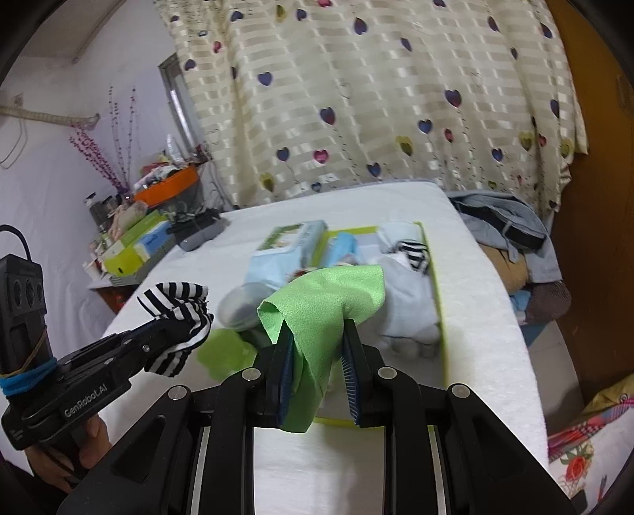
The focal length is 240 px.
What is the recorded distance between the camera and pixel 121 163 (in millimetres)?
814

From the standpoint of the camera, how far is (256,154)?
2.428 feet

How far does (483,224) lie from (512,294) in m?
0.21

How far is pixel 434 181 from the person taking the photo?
707 mm

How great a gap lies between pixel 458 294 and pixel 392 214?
0.24m

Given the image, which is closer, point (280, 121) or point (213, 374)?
point (213, 374)

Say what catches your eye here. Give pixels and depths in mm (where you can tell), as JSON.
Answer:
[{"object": "green cloth", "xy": [329, 305], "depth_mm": 112}, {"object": "striped sock", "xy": [178, 313], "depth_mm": 143}, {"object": "tray", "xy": [436, 301]}]

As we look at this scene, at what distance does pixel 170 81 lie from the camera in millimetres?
687

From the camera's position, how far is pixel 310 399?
98 mm

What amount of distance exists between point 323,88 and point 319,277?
0.72 metres

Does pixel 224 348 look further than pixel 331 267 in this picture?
Yes

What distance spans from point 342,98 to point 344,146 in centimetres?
18.1

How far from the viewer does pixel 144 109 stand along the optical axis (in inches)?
28.71

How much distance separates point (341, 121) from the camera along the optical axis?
65.6 cm

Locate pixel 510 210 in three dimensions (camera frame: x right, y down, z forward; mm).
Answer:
(577, -164, 539)

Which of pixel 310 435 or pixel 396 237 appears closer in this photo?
pixel 310 435

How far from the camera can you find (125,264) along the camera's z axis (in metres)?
0.60

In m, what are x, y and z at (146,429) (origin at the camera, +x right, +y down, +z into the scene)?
(-0.048, 0.047, 0.045)
